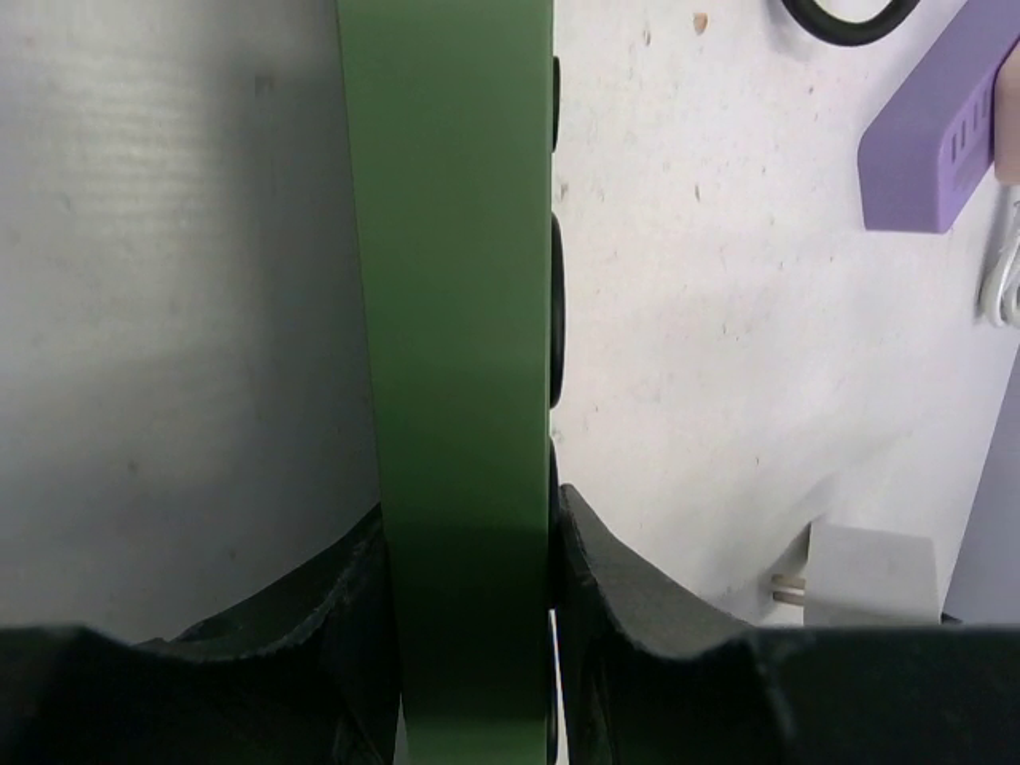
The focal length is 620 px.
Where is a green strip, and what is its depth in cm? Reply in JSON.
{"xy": [448, 78], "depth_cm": 7.9}
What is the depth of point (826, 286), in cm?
26.9
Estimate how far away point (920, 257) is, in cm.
33.5
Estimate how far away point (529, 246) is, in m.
0.088
